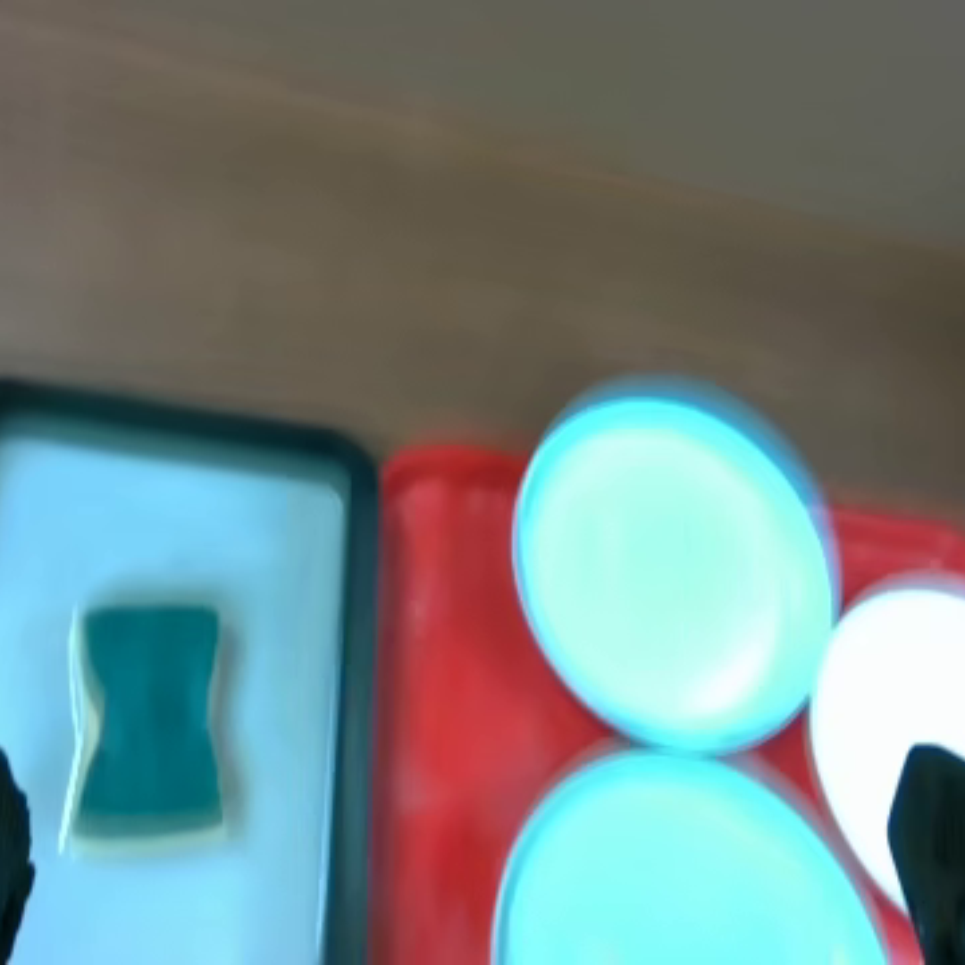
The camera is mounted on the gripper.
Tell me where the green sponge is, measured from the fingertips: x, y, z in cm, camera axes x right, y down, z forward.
(-12.2, 3.0, 24.5)

